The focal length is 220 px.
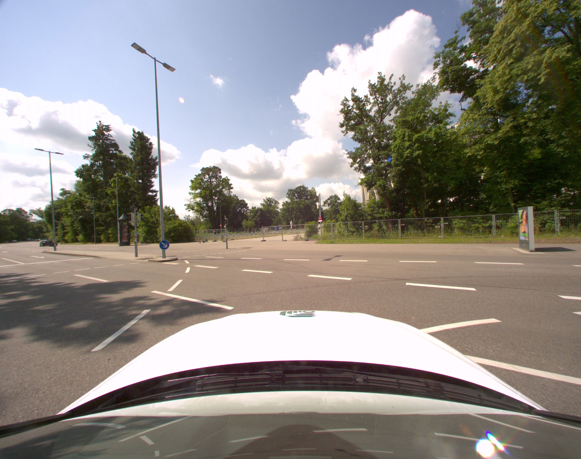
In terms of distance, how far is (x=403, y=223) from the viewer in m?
24.0

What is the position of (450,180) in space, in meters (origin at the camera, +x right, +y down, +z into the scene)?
(14.35, -4.32, 20.03)

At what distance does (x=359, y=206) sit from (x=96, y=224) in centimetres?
6568

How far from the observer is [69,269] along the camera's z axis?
10.8 m

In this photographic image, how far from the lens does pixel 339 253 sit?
14.4 metres

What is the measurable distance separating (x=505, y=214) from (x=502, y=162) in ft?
14.8

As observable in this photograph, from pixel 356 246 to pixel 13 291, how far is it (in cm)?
1748

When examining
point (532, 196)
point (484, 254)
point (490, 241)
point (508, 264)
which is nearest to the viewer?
point (508, 264)

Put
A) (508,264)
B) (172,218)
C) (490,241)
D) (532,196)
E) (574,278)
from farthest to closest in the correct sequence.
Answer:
1. (172,218)
2. (532,196)
3. (490,241)
4. (508,264)
5. (574,278)

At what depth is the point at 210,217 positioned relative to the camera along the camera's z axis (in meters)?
68.0

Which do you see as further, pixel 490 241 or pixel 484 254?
pixel 490 241

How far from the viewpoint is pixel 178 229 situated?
128 ft

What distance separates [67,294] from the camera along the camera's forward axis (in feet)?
19.6

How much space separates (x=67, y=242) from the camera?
2946 inches

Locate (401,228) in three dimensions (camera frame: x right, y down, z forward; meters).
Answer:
(12.02, 0.05, 24.48)

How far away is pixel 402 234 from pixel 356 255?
13.2 metres

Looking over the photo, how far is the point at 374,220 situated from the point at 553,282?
1990 centimetres

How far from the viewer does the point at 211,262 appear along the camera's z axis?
11295 mm

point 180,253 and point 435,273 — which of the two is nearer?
point 435,273

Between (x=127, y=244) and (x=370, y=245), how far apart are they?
128ft

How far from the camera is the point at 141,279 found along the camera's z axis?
7.61 meters

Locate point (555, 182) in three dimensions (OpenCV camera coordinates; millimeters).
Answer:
(22994, -3997, 19166)

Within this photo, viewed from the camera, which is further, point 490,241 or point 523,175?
point 523,175
